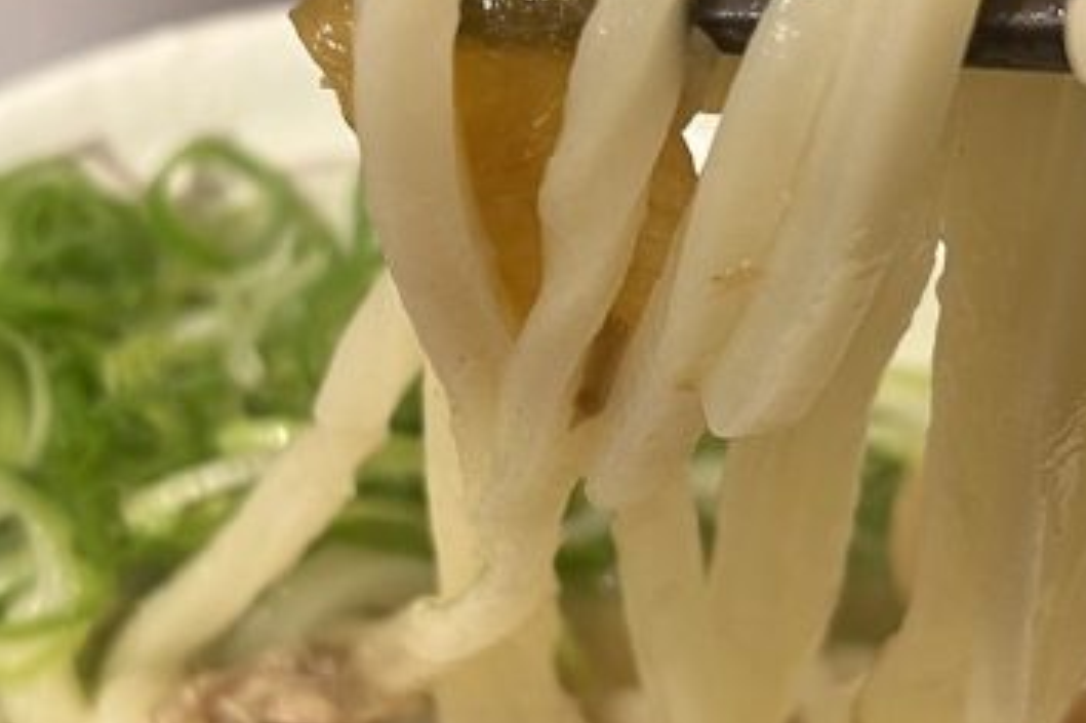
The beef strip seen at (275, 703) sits 256 mm from the camera.
